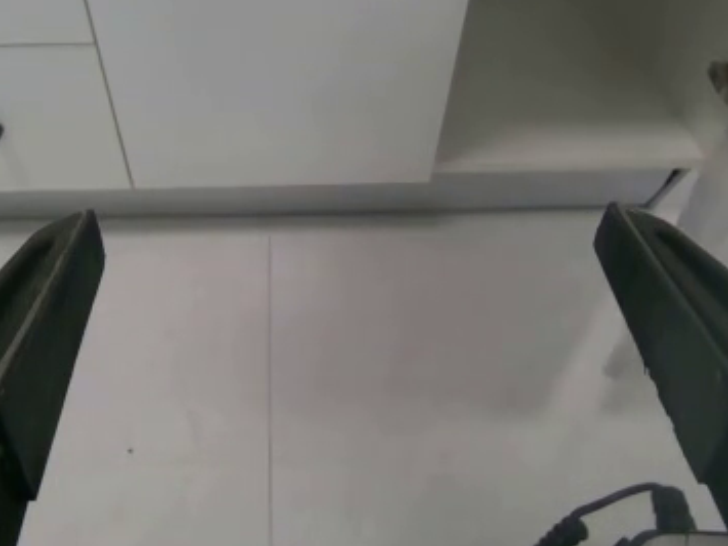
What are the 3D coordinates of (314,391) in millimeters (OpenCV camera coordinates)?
(-62, 139, 780)

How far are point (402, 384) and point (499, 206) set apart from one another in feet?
1.07

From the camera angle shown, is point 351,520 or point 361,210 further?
point 361,210

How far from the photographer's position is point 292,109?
0.74 metres

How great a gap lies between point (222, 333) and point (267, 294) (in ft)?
0.27

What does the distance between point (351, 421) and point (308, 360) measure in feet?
0.31

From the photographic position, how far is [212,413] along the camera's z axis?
0.75m

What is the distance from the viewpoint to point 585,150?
860 millimetres

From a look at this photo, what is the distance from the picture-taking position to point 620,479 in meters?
0.76

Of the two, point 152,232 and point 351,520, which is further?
point 152,232

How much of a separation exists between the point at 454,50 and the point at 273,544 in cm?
54.9

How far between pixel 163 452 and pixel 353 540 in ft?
0.74

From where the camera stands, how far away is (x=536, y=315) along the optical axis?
88.2 cm

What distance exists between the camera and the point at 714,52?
852 mm

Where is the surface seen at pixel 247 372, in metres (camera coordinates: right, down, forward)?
(-0.143, 0.119, 0.782)

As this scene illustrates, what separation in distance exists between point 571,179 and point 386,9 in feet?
1.35

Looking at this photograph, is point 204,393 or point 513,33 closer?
point 204,393

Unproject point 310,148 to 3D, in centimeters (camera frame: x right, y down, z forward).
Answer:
(-6.8, -14.8, 78.8)

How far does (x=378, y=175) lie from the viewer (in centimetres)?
83.6

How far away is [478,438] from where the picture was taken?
0.77m

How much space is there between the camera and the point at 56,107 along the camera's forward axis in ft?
2.28
